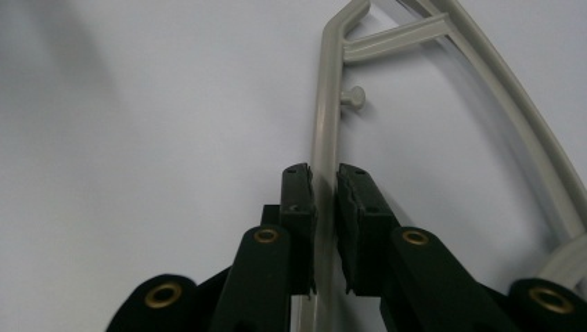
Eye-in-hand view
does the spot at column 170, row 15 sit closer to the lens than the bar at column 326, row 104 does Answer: no
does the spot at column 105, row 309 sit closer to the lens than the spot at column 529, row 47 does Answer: yes
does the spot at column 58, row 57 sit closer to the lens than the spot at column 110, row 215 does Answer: no
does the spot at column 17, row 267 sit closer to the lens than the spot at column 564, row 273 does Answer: no
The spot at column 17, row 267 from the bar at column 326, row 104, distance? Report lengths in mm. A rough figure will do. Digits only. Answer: 142
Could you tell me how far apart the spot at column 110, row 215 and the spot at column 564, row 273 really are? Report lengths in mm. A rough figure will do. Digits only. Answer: 164
